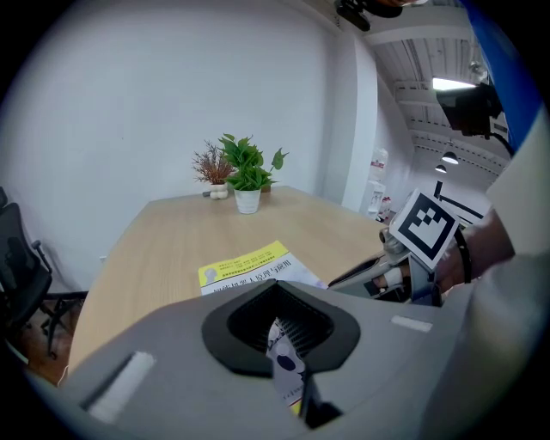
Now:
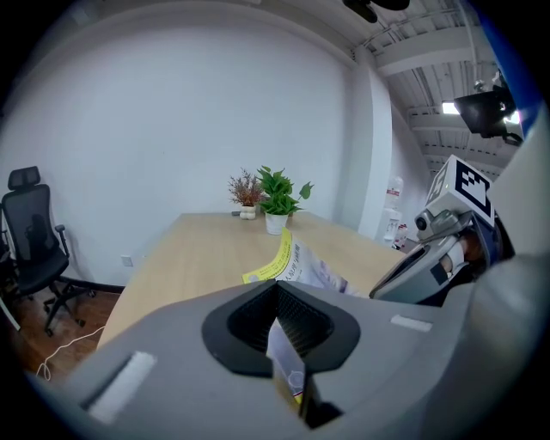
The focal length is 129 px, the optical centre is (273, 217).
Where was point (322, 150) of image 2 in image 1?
[301, 119]
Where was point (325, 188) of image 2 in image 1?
[305, 160]
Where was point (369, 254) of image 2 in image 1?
[354, 230]
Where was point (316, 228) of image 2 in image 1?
[296, 203]
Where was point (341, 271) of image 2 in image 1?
[322, 252]
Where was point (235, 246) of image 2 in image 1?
[200, 232]
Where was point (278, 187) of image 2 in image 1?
[243, 157]
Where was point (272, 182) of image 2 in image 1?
[238, 152]
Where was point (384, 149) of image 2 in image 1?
[369, 119]
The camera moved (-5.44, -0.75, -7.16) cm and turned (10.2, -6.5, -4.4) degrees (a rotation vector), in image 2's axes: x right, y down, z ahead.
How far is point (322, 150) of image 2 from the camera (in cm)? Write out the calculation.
In image 1: (301, 119)
Lens distortion: too large to triangulate
Depth by eye ~ 108.9 cm
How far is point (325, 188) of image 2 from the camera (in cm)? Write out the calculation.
In image 1: (305, 160)
Lens distortion: small
With the camera's turn undone = (305, 160) rotated by (-10.2, 6.5, 4.4) degrees = (322, 187)
Disparity in x = 322 - 325 = -3 px, too small to triangulate
Depth by eye ~ 120.8 cm
